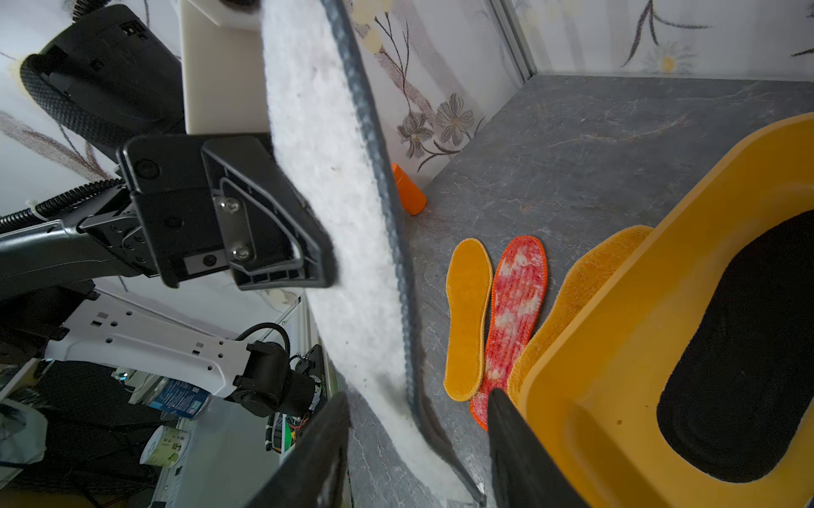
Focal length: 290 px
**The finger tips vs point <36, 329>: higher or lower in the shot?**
lower

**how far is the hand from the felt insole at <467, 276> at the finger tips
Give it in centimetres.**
37.1 cm

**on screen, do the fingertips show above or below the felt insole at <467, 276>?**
below

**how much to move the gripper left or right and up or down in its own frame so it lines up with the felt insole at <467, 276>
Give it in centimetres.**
right by 8.5 cm, down by 15.4 cm

